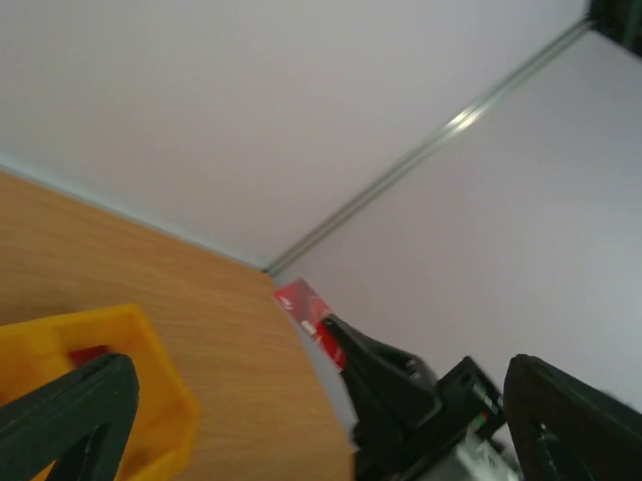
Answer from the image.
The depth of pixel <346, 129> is 793 millimetres.
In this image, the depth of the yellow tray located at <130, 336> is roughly 432 millimetres.
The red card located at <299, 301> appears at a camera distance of 245 millimetres.
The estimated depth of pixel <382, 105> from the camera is 788 millimetres.
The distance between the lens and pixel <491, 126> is 895 millimetres.
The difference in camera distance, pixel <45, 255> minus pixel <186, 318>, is -147 millimetres.
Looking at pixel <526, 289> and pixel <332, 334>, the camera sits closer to pixel <332, 334>.
